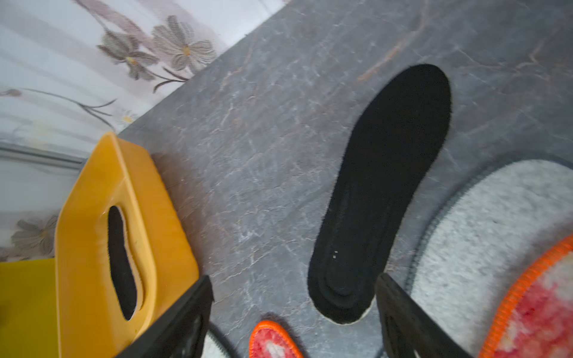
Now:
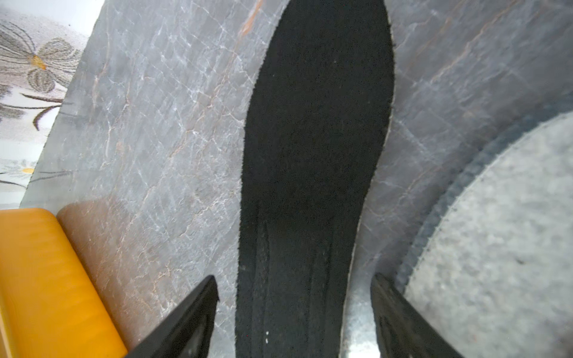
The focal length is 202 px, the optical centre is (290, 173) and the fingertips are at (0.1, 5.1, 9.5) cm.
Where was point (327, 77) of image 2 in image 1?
[412, 117]
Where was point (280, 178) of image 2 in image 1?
[367, 164]
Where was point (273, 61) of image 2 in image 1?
[378, 101]
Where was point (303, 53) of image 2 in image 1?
[398, 102]
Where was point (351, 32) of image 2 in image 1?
[430, 99]
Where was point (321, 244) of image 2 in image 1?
[386, 203]
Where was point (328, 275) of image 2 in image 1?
[387, 221]
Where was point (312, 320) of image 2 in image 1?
[370, 244]
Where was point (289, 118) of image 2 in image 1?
[384, 132]
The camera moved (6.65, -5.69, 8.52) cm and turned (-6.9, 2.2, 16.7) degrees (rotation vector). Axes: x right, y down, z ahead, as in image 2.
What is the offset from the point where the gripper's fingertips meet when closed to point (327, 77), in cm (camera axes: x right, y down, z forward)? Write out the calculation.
Match in image 1: (412, 117)
Lens distortion: small
Without the rotation = (412, 117) rotated by (6.9, -2.2, -16.7) degrees = (382, 58)
Shift in x = 382 - 327 = 55 px
Pixels from centre = 382 - 290 = 92 px
Depth = (focal length * move right - pixels from centre * move ahead) / shift = (202 * 6.65 - 92 * 8.52) / 55 = (1343.3 - 783.84) / 55 = 559.46 / 55 = 10.2 cm
Right of the camera ≈ 1.9 cm
Down from the camera ≈ -4.5 cm
From the fingertips = (right, down, depth) - fingertips = (1.9, -4.5, 10.2) - (0.1, 5.1, 9.5) = (1.8, -9.6, 0.7) cm
Would the fingertips close on that exact spot? no
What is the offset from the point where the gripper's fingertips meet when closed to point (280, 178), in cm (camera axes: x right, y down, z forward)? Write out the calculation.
Match in image 1: (367, 164)
Lens distortion: small
Without the rotation = (367, 164) rotated by (6.9, -2.2, -16.7) degrees = (350, 119)
Shift in x = 350 - 280 = 70 px
Pixels from centre = 350 - 290 = 60 px
Depth = (focal length * move right - pixels from centre * move ahead) / shift = (202 * 6.65 - 60 * 8.52) / 70 = (1343.3 - 511.2) / 70 = 832.1 / 70 = 11.9 cm
Right of the camera = (x - centre x) * depth / focal length = (280 - 290) * 11.9 / 202 = -0.6 cm
Down from the camera = (y - centre y) * depth / focal length = (178 - 173) * 11.9 / 202 = 0.3 cm
From the fingertips = (right, down, depth) - fingertips = (-0.6, 0.3, 11.9) - (0.1, 5.1, 9.5) = (-0.7, -4.8, 2.4) cm
Would the fingertips close on that exact spot? no
